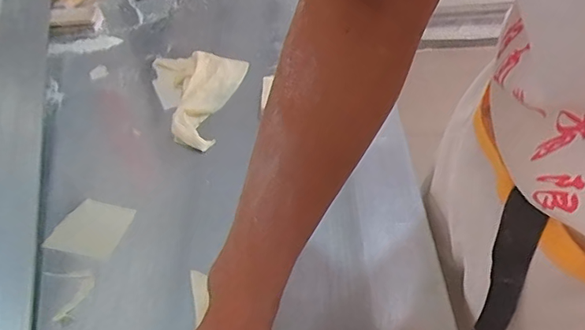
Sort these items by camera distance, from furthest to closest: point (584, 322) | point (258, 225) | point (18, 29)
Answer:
point (18, 29)
point (584, 322)
point (258, 225)

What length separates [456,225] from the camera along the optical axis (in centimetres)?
52.0

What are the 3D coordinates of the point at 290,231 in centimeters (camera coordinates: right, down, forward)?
(-0.1, 4.5, 32.5)

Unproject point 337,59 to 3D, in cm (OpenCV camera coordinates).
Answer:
(3.1, -7.1, 32.3)

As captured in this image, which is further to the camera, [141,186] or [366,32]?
[141,186]

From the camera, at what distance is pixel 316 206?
342 mm

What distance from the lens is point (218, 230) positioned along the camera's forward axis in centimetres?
59.9

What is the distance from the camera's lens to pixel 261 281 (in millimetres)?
311

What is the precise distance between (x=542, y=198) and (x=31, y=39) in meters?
0.93

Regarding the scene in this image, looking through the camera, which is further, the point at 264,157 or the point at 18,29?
the point at 18,29

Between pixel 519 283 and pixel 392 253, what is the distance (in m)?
0.18

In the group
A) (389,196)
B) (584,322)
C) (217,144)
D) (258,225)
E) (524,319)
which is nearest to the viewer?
(258,225)

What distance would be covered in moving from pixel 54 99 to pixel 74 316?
1.332 ft

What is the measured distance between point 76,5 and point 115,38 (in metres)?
0.14

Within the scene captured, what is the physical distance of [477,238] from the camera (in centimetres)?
45.4

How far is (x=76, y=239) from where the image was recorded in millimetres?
577

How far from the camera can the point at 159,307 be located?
53.5 centimetres

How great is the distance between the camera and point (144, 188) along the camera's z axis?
24.92 inches

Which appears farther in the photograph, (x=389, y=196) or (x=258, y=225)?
(x=389, y=196)

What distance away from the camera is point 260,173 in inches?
13.03

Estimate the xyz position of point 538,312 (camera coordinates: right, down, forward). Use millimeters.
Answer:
(195, 117, 379)

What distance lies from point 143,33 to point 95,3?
0.17m

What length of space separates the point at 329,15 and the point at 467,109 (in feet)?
0.87
